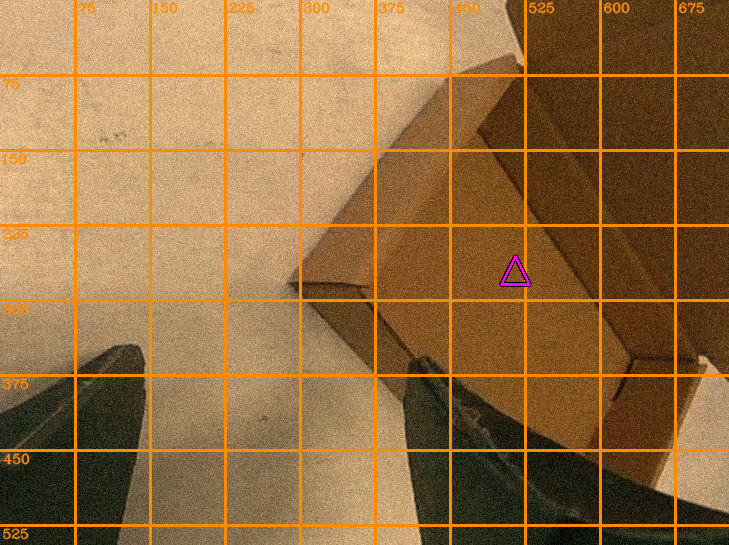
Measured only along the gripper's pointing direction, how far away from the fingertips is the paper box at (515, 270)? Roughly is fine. 6 centimeters
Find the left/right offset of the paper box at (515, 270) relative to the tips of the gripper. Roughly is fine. 7 centimeters right
